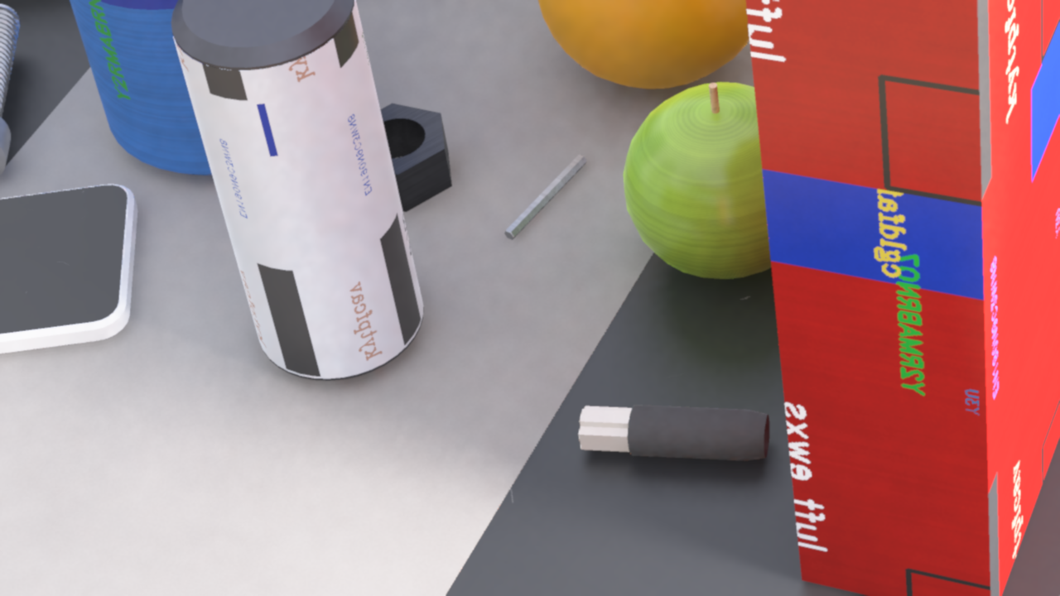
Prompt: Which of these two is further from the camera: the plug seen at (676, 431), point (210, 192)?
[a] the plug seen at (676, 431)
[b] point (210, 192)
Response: b

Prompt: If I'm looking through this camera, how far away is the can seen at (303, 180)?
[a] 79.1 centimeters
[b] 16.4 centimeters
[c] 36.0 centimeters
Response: a

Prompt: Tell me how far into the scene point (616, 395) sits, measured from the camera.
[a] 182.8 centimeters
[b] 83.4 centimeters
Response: b

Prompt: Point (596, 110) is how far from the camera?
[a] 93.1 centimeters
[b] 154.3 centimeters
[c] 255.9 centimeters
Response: a

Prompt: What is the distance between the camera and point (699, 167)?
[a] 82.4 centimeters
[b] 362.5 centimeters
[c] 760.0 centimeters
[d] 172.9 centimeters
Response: a

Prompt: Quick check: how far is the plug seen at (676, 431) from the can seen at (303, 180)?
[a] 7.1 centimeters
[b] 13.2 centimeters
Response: b

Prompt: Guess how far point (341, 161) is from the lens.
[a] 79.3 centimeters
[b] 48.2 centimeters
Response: a

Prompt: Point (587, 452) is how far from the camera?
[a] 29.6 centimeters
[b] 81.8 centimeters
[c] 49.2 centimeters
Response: b

